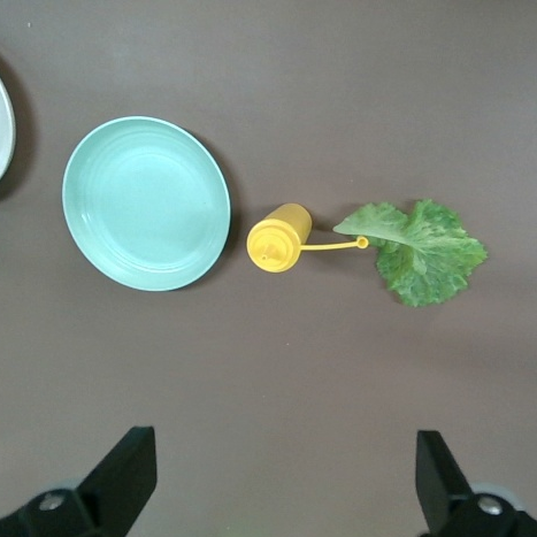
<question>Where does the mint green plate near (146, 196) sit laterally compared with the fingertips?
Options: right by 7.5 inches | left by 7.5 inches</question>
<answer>left by 7.5 inches</answer>
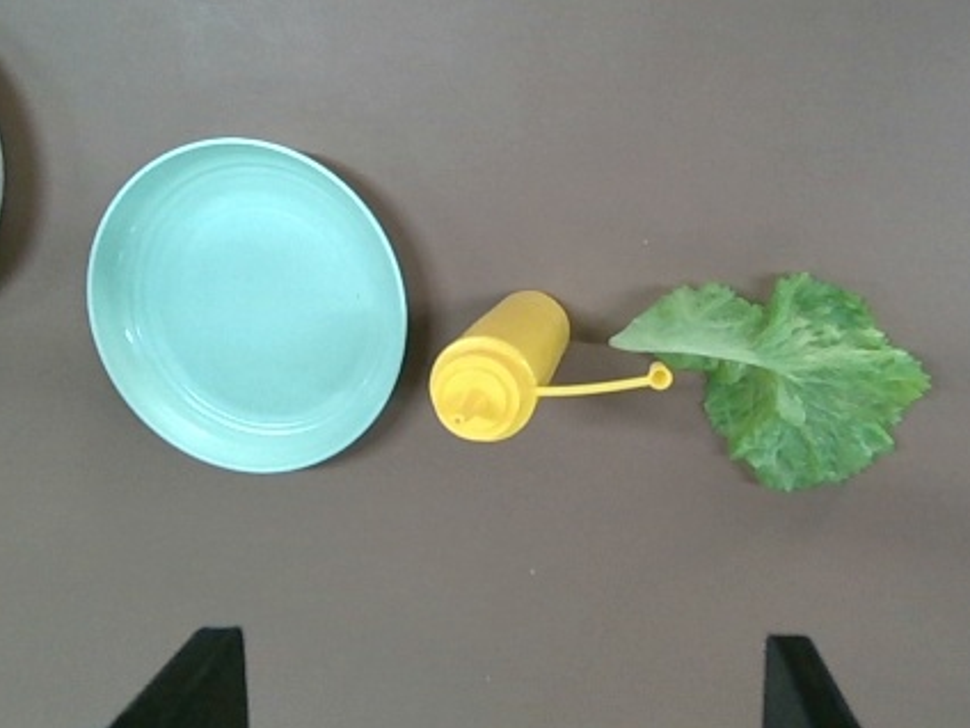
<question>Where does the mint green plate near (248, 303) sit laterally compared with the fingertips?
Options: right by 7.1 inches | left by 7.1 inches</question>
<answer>left by 7.1 inches</answer>
